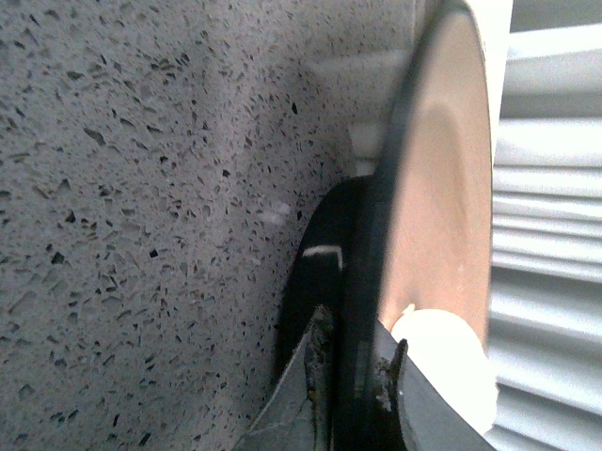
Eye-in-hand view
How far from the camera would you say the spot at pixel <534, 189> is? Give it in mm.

That's 510 millimetres.

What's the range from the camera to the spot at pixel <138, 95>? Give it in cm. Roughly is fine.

It's about 8 centimetres away.

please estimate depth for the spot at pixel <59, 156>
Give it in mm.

The camera is 67 millimetres from the spot at pixel <59, 156>.

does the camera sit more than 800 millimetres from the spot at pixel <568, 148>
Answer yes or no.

No

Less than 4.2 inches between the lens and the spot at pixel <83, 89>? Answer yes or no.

Yes

